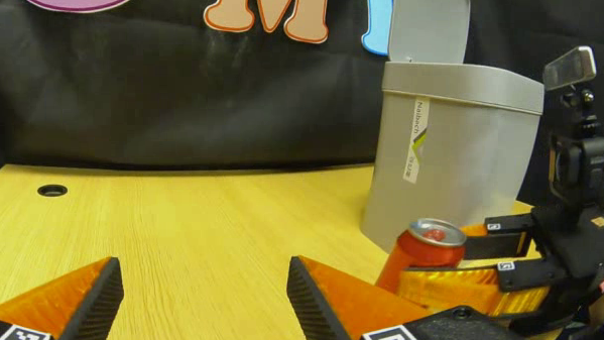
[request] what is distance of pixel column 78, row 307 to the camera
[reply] approx. 8.4 centimetres
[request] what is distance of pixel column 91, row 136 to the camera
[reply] approx. 48.3 centimetres
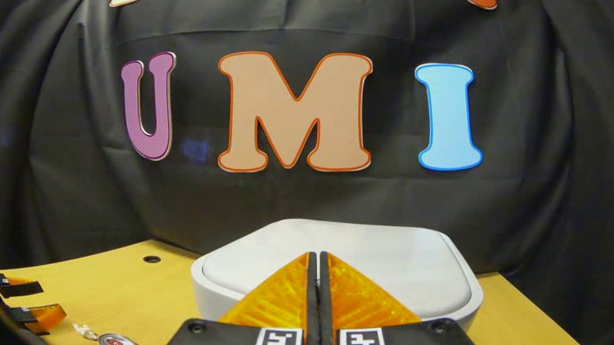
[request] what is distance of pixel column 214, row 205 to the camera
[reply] approx. 65.1 centimetres
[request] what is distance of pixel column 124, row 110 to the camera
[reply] approx. 61.0 centimetres
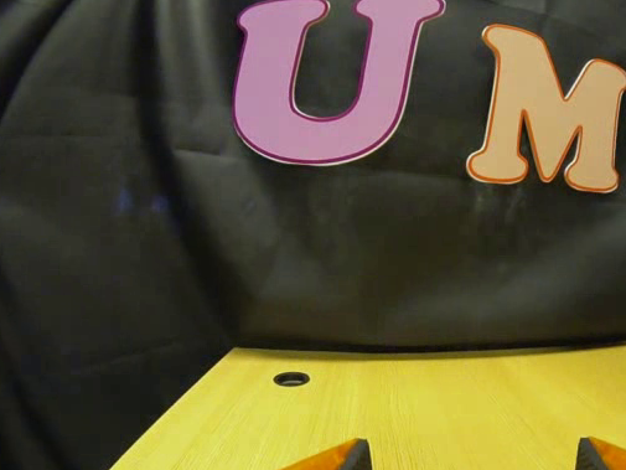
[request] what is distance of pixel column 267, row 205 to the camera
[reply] approx. 58.4 centimetres
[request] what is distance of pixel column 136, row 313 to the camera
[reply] approx. 58.0 centimetres
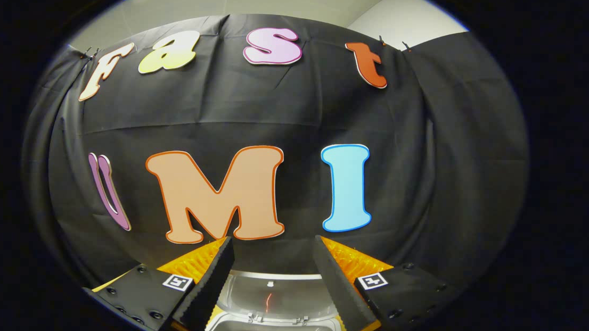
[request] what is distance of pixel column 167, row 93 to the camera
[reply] approx. 33.0 centimetres
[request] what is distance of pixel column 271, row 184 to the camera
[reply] approx. 42.0 centimetres
